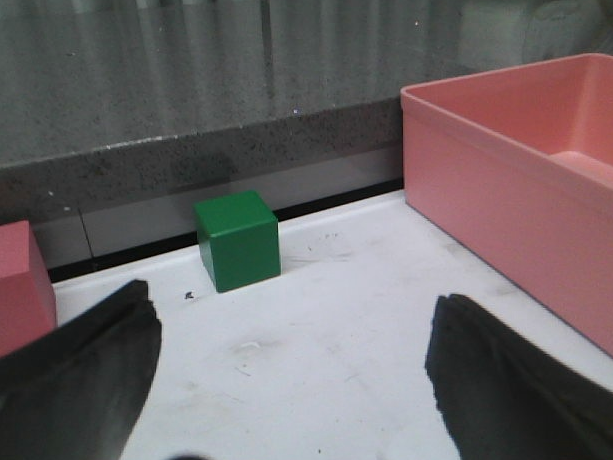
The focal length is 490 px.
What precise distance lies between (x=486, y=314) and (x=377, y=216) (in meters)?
0.336

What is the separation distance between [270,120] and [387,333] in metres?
0.178

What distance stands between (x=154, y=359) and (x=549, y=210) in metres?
0.263

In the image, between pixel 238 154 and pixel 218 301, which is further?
pixel 238 154

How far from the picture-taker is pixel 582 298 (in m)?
0.295

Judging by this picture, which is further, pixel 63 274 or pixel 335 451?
pixel 63 274

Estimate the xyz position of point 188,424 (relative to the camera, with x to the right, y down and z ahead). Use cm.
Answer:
(-6.2, 10.1, 26.2)

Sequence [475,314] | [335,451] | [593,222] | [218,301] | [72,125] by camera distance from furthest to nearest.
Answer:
1. [72,125]
2. [218,301]
3. [593,222]
4. [335,451]
5. [475,314]

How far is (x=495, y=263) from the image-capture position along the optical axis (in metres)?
0.355

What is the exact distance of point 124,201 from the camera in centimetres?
35.6

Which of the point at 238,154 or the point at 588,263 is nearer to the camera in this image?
the point at 588,263

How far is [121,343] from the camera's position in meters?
0.093

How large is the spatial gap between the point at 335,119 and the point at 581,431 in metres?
0.347

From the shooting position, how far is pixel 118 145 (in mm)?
334

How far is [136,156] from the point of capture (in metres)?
0.342

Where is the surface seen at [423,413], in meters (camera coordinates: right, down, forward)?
(0.062, 0.096, 0.265)

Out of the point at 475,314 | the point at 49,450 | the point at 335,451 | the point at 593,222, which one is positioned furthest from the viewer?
the point at 593,222

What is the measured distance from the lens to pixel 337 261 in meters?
0.377

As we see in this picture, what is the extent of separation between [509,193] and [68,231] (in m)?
0.304

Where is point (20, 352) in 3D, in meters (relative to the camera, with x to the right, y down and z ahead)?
(-0.043, 0.019, 0.076)

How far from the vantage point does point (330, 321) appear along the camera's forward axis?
323 millimetres

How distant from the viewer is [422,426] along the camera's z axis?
25.9 cm

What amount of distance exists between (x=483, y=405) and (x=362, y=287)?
0.850 feet
